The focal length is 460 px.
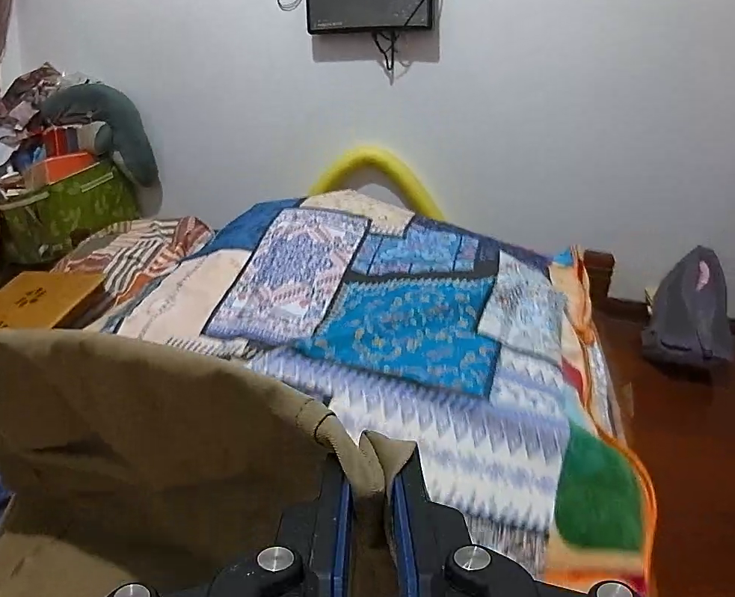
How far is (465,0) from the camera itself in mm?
1210

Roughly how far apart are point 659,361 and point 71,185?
7.063 feet

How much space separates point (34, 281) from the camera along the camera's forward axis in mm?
901

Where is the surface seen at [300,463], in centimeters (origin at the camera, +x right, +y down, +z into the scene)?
(-2.0, 4.8, 12.8)

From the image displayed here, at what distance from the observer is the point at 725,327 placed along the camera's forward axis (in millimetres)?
1194

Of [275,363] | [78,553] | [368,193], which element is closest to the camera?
[78,553]

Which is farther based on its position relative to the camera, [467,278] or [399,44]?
[399,44]

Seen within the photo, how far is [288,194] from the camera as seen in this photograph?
167.7 cm

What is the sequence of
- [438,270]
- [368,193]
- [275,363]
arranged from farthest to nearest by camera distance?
[368,193], [438,270], [275,363]

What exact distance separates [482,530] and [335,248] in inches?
20.51

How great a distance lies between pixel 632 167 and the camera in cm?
133.0

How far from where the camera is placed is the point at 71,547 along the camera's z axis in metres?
0.212

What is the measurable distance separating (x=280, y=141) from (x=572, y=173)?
3.326 feet

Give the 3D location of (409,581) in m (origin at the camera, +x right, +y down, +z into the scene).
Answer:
(0.008, 0.049, 0.070)

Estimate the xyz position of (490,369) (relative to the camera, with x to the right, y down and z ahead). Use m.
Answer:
(0.128, 0.072, 0.465)

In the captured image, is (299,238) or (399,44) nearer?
(299,238)

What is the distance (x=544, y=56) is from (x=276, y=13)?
88.5 cm

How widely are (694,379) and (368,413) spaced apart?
4.510ft

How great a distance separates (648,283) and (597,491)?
1.440 meters

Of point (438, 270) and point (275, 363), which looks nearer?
point (275, 363)

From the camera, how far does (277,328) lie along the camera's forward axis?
62.6cm

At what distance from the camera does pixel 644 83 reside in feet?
3.871

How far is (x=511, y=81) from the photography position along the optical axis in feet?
4.293
